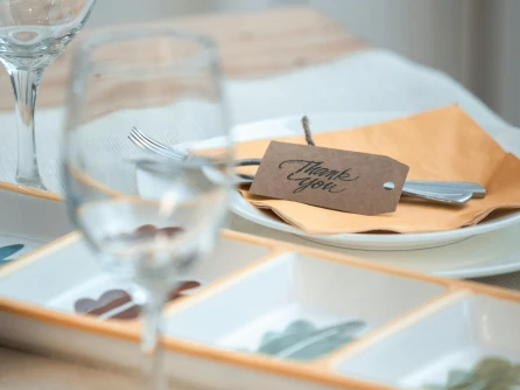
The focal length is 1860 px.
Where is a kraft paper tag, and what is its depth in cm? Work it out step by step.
Pixel: (330, 178)
Edges: (258, 169), (402, 186)
Apparent size = sqrt((402 - 258)**2 + (186 - 169)**2) = 145 px
Physical size ~ 7.8 cm
Depth = focal length * physical size / apparent size = 1860 * 7.8 / 145 = 100.1 cm
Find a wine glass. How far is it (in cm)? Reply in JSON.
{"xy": [136, 209], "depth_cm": 77.1}
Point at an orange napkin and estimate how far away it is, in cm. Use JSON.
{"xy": [424, 160], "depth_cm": 107.6}
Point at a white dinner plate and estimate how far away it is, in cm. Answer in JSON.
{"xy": [344, 241], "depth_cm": 94.1}
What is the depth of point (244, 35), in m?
1.406
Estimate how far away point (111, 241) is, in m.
0.760
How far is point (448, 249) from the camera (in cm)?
95.8
